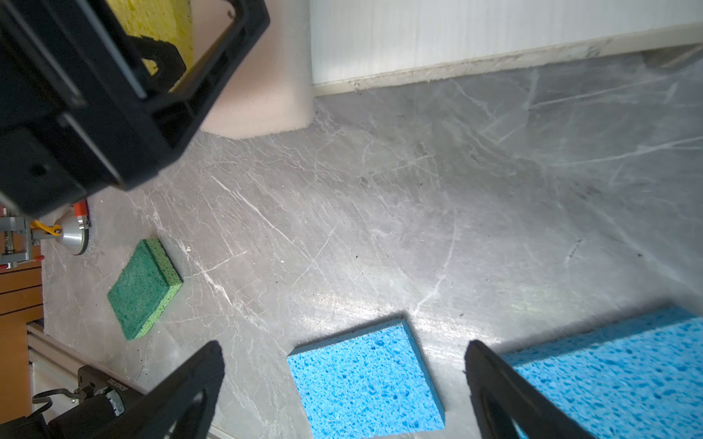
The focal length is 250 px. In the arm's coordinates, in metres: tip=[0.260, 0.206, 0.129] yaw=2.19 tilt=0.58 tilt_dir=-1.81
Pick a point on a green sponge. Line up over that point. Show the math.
Green sponge: pixel (142, 291)
Where the gripper would land: (401, 274)
Error right in the image ≈ -0.319 m
Error up in the image ≈ -0.050 m
Image right, in the arm's axes = (cos(yaw), sin(yaw)) = (cos(2.19), sin(2.19)) = (-0.580, 0.814)
Image up, in the arm's axes = (-sin(yaw), cos(yaw)) = (-0.814, -0.580)
Move = error right × image right + error up × image up = -0.319 × (-0.580, 0.814) + (-0.050) × (-0.814, -0.580) = (0.226, -0.231) m
New position = tip + move = (0.260, 0.206) + (0.226, -0.231) = (0.486, -0.025) m
Distance to move = √(0.226² + (-0.231)²) = 0.323 m
Lined up before the move (within 0.02 m)? 0.323 ≥ 0.02, so no
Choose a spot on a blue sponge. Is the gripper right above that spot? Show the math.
Blue sponge: pixel (364, 386)
Where the gripper would land: (401, 274)
Error right in the image ≈ -0.028 m
Error up in the image ≈ -0.089 m
Image right, in the arm's axes = (cos(yaw), sin(yaw)) = (cos(2.19), sin(2.19)) = (-0.580, 0.814)
Image up, in the arm's axes = (-sin(yaw), cos(yaw)) = (-0.814, -0.580)
Move = error right × image right + error up × image up = -0.028 × (-0.580, 0.814) + (-0.089) × (-0.814, -0.580) = (0.089, 0.029) m
New position = tip + move = (0.260, 0.206) + (0.089, 0.029) = (0.349, 0.235) m
Distance to move = √(0.089² + 0.029²) = 0.094 m
Lined up (within 0.02 m)? 0.094 ≥ 0.02, so no
